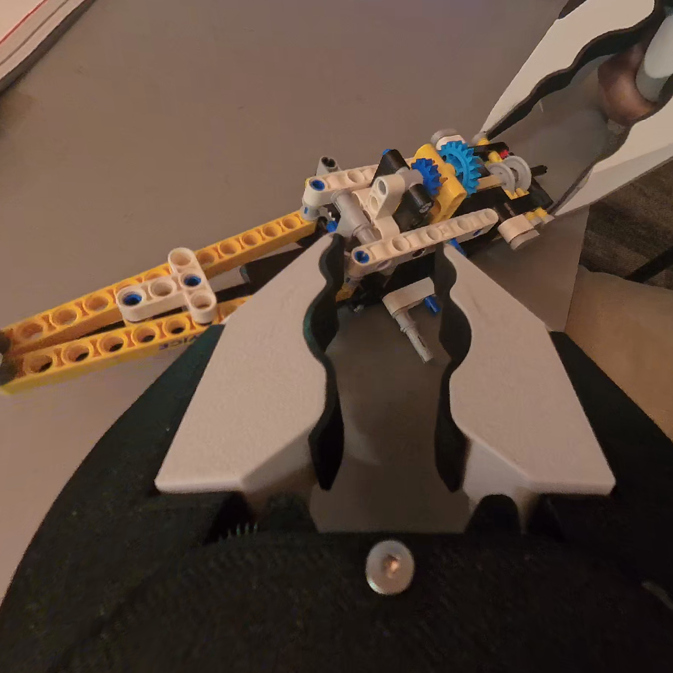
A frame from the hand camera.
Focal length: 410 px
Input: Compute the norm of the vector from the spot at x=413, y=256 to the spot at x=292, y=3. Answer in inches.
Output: About 8.3 inches, straight-line.
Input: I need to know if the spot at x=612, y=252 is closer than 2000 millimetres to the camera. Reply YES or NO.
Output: YES
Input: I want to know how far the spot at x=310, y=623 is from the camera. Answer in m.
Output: I'd say 0.051 metres.
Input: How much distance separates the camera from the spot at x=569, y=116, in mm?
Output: Approximately 238 millimetres.
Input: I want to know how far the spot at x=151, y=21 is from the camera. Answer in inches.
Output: That's 8.8 inches.
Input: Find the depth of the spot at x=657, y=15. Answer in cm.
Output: About 16.0 centimetres from the camera.
